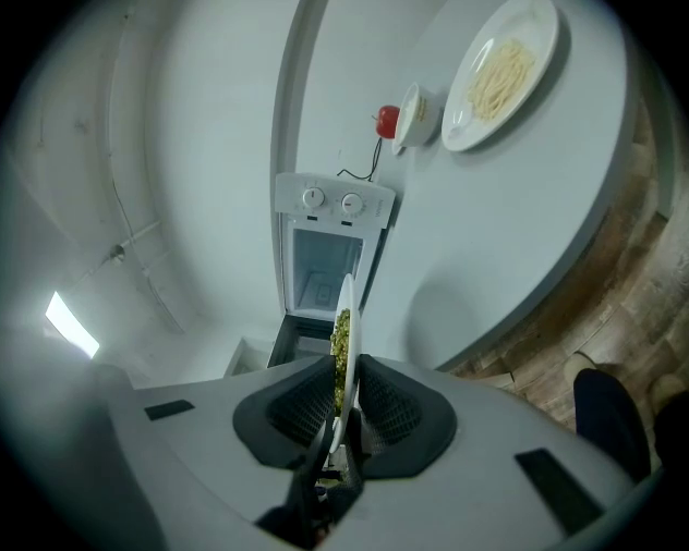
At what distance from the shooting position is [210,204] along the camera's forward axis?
1.22 meters

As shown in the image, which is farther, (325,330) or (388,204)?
(325,330)

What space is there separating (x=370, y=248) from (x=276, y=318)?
2.14 metres

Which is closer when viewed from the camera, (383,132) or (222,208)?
(383,132)

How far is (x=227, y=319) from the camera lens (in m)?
2.28

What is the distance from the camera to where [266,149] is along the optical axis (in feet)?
3.24

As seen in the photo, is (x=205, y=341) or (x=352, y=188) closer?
(x=352, y=188)

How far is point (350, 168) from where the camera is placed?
115.6 cm

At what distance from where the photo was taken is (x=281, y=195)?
306 mm

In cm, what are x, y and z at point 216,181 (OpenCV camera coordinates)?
(-110.1, -81.1, 110.3)

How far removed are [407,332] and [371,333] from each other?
192mm

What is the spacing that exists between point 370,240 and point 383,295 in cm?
13.7

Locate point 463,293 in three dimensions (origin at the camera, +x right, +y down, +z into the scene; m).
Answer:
(0.101, 0.015, 0.121)

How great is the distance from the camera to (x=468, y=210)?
0.12 metres

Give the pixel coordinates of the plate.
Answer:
(346, 353)

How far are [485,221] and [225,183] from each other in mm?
1683

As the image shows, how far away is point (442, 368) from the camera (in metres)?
0.13

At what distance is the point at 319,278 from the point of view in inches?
28.77
